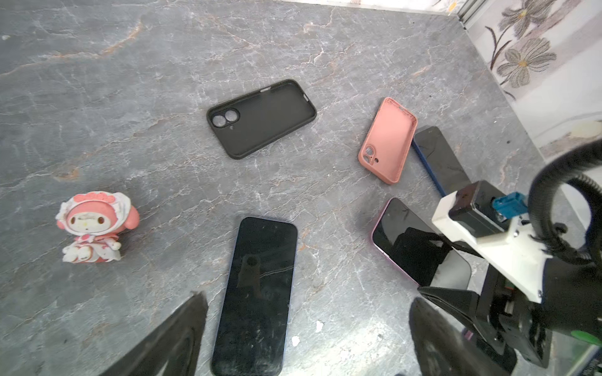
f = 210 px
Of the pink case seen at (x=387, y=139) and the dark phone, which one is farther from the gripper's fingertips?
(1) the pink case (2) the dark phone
(1)
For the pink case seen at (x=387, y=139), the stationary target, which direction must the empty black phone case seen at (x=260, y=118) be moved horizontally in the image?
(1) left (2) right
(2)
